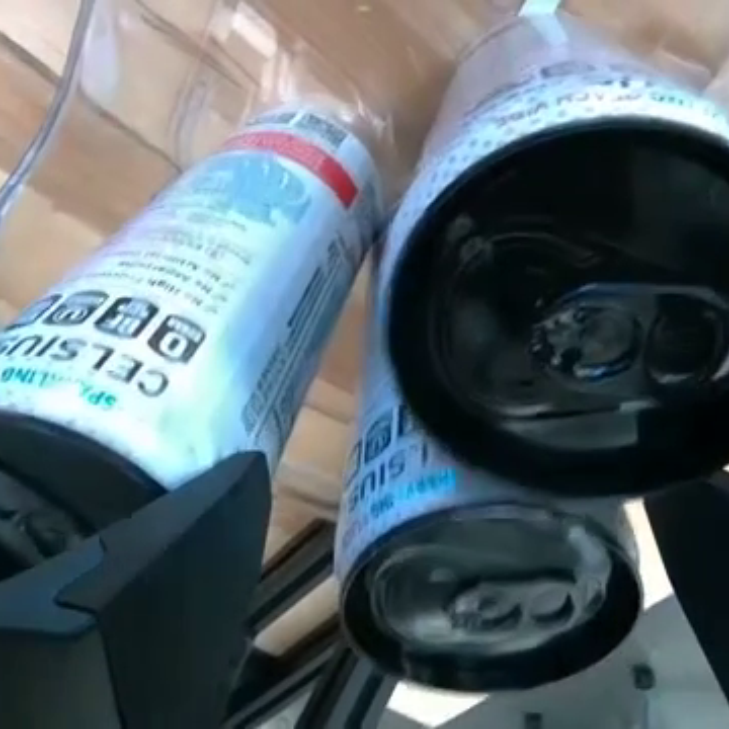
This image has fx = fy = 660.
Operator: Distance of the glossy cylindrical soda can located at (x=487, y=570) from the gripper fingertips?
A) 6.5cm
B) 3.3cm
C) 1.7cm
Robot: C
